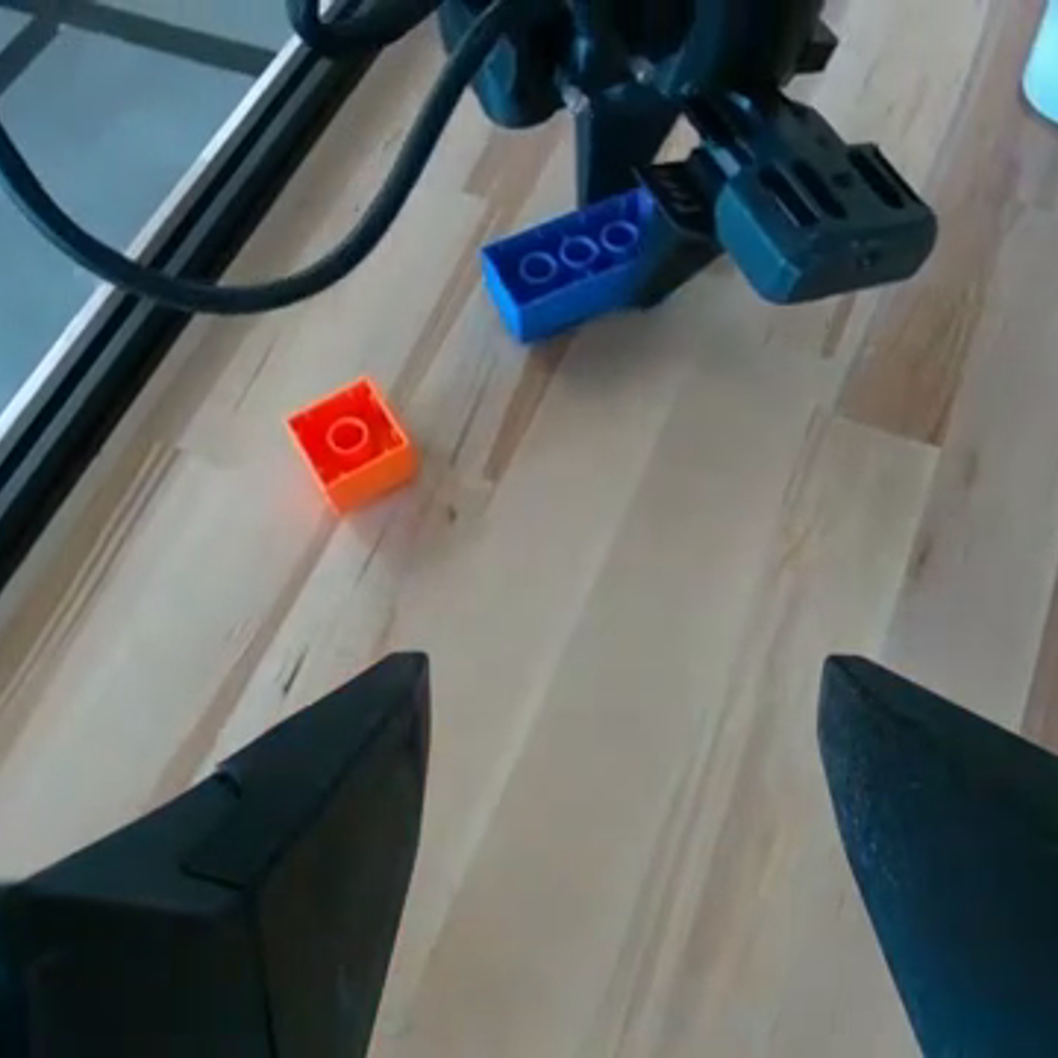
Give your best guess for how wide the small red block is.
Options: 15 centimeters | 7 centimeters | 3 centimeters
3 centimeters
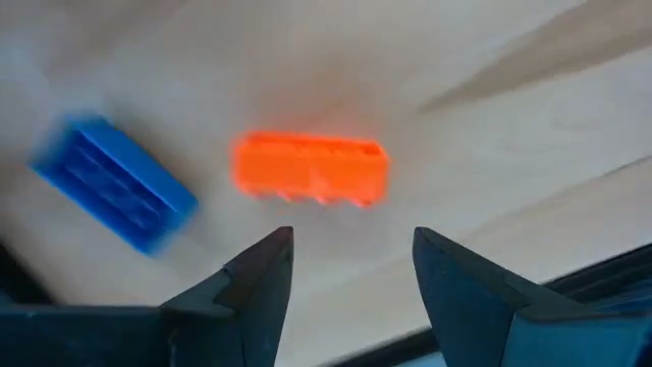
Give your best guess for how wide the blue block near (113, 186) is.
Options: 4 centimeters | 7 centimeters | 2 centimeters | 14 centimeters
4 centimeters
